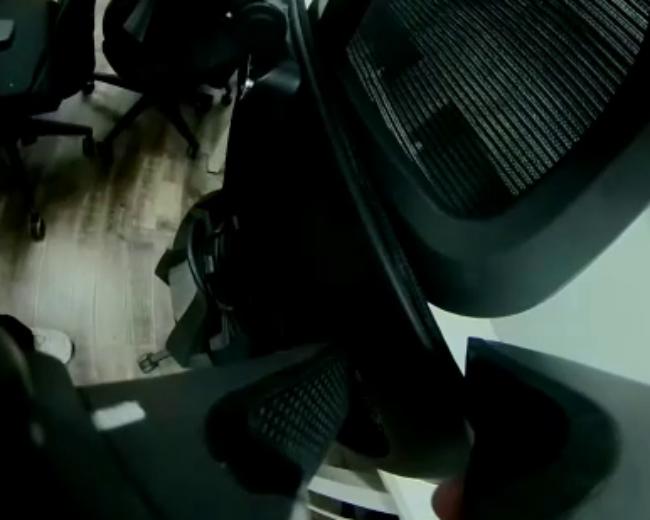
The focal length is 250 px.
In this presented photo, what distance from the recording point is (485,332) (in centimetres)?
71.4

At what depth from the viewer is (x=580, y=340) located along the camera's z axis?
617 mm

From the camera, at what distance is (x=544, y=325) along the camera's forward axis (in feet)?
2.38

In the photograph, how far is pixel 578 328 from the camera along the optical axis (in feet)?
2.05

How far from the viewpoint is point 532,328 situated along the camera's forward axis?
2.503ft

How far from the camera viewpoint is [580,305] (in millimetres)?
622

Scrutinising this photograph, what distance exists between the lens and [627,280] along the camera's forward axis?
0.48 meters

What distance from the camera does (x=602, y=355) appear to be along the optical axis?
1.799ft
